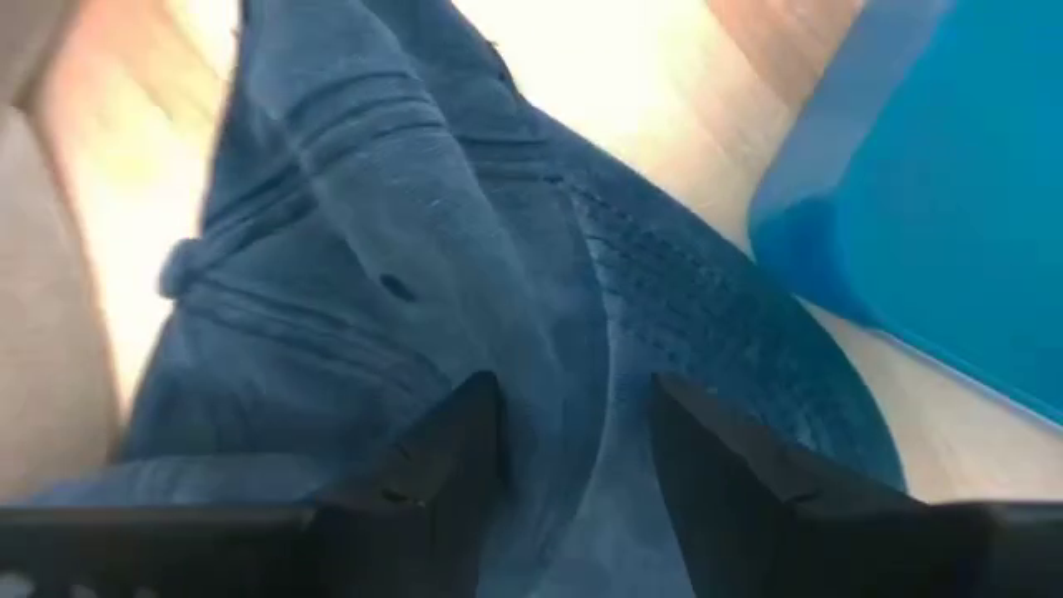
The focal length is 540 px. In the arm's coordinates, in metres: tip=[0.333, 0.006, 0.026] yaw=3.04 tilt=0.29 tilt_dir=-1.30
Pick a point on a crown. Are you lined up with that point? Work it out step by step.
Crown: pixel (565, 407)
Spot straight below the gripper: (580, 376)
Gap right in the image ≈ -0.004 m
Gap up in the image ≈ -0.007 m
Image right, in the arm's axes = (cos(yaw), sin(yaw)) = (cos(3.04), sin(3.04)) = (-0.995, 0.101)
Image up, in the arm's axes = (-sin(yaw), cos(yaw)) = (-0.101, -0.995)
Move = gap right × image right + gap up × image up = -0.004 × (-0.995, 0.101) + (-0.007) × (-0.101, -0.995) = (0.005, 0.007) m
Goal = tip + move = (0.333, 0.006) + (0.005, 0.007) = (0.338, 0.013) m
Distance to move = √(0.005² + 0.007²) = 0.009 m
Lined up (within 0.02 m)? 0.009 < 0.02, so yes
